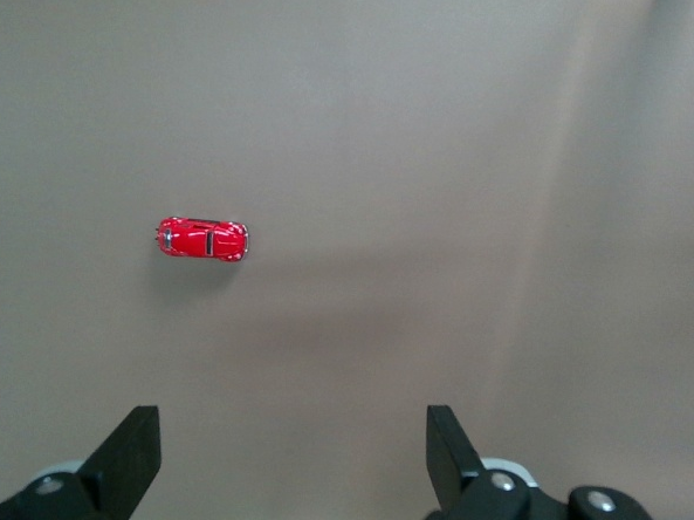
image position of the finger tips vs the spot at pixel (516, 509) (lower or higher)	higher
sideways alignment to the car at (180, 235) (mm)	154 left
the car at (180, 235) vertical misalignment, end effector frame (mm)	40 up
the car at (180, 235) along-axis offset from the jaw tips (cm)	36.2
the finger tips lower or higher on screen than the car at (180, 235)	lower
